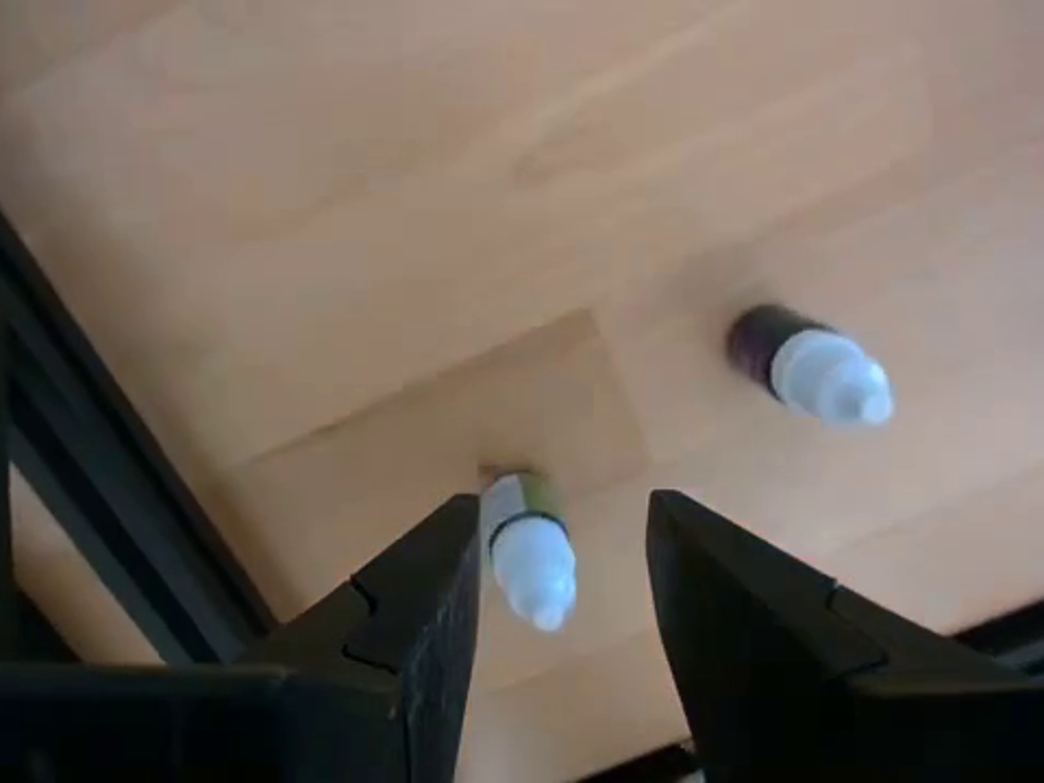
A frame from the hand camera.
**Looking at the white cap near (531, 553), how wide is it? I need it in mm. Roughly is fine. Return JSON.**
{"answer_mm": 18}

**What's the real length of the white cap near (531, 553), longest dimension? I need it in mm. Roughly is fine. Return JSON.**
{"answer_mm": 25}

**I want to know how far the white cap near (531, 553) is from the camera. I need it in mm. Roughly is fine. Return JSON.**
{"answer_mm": 160}

